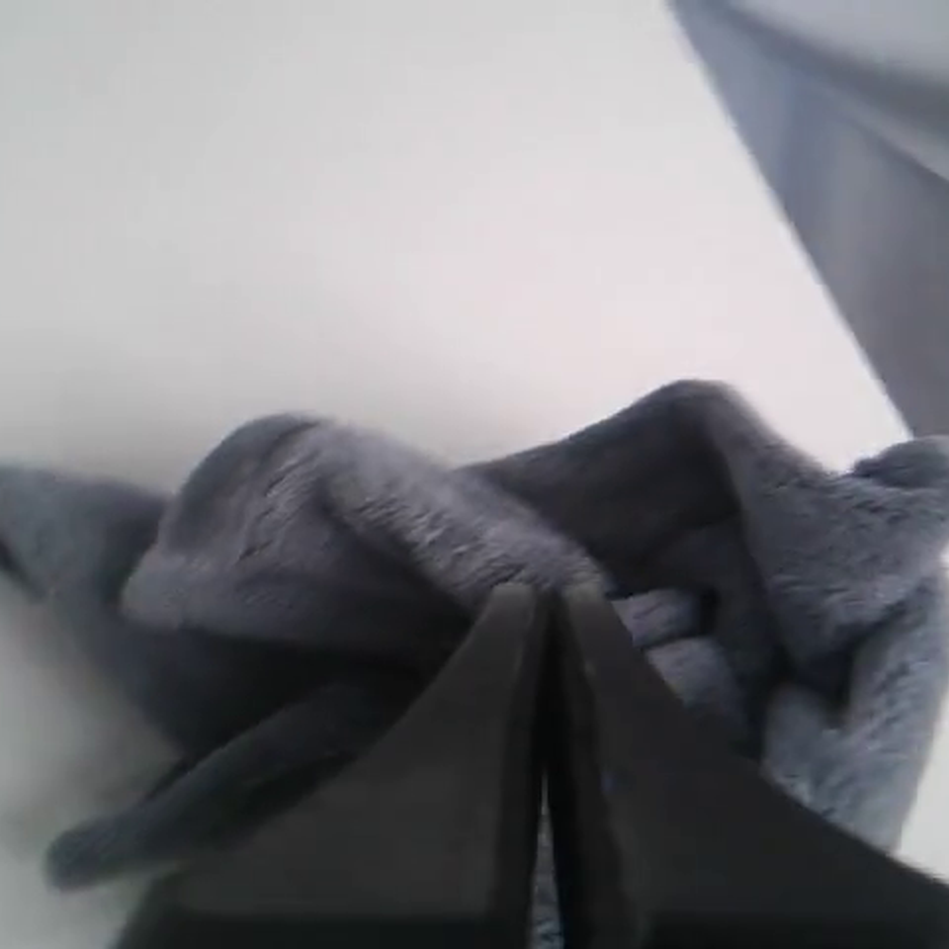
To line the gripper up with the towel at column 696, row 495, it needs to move 4.2 centimeters right.
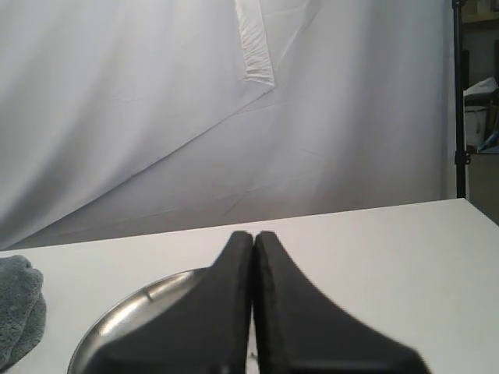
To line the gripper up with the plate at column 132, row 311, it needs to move 14.8 centimeters left.
